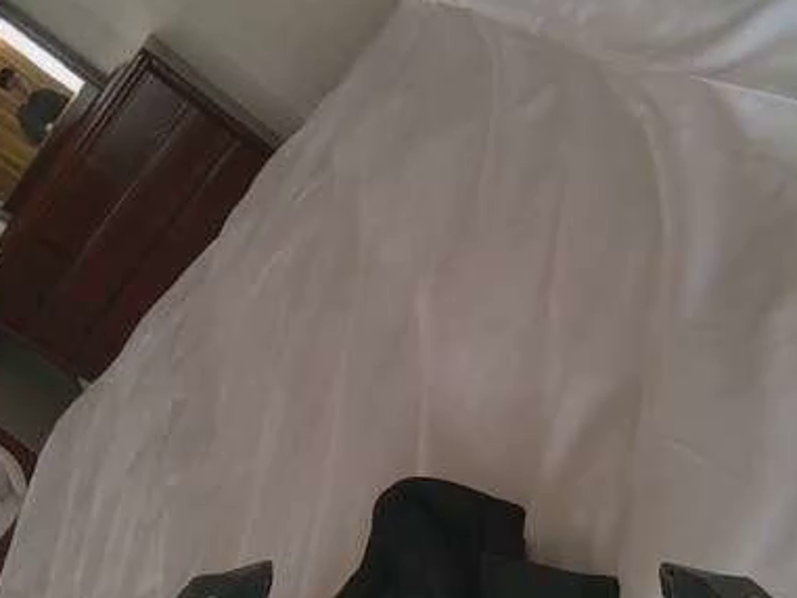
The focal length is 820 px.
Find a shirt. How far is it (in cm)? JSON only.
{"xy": [471, 561], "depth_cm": 46.1}
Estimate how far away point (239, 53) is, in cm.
316.6
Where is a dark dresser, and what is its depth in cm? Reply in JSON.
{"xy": [128, 197], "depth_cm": 287.5}
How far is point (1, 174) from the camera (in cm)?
313.0
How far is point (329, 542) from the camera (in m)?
0.61
